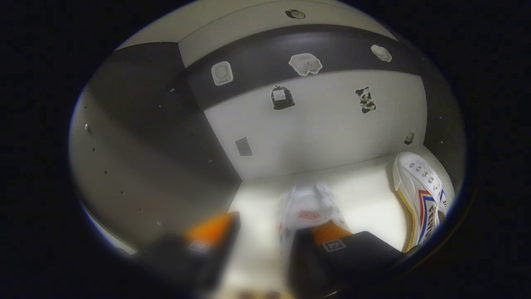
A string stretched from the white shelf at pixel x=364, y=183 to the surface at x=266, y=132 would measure 8.4 inches.
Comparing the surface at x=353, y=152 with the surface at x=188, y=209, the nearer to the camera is the surface at x=188, y=209.
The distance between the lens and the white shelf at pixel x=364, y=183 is 7.5 inches.
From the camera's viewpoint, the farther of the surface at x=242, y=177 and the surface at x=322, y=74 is the surface at x=242, y=177.
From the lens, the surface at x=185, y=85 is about 7.0 inches away.
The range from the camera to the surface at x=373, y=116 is 6.4 inches.
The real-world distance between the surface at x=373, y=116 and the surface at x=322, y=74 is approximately 4.7 inches.
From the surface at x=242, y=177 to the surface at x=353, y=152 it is 9.9 inches.
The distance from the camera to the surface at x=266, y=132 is 8.8 inches.
